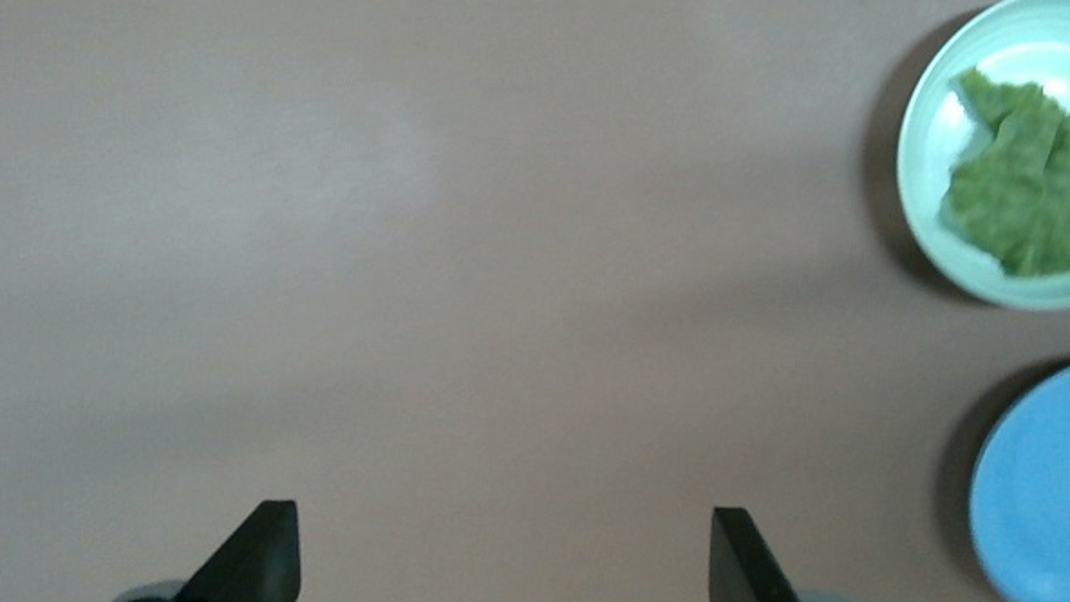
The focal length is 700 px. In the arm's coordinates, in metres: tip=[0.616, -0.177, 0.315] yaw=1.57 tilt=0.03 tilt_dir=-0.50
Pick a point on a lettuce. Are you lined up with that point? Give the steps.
Lettuce: at (1032, 179)
Going straight down, the gripper lands at: (542, 313)
Offset right in the image ≈ 0.309 m
Offset up in the image ≈ 0.082 m
Image right, in the arm's axes = (cos(yaw), sin(yaw)) = (cos(1.57), sin(1.57)) = (0.001, 1.000)
Image up, in the arm's axes = (-sin(yaw), cos(yaw)) = (-1.000, 0.001)
Move = offset right * image right + offset up * image up = 0.309 * (0.001, 1.000) + 0.082 * (-1.000, 0.001) = (-0.082, 0.309) m
Target = tip + move = (0.616, -0.177) + (-0.082, 0.309) = (0.534, 0.132) m
Length of the move = sqrt((-0.082)^2 + 0.309^2) = 0.320 m
Lined up (within 0.02 m)? 0.320 >= 0.02, so no
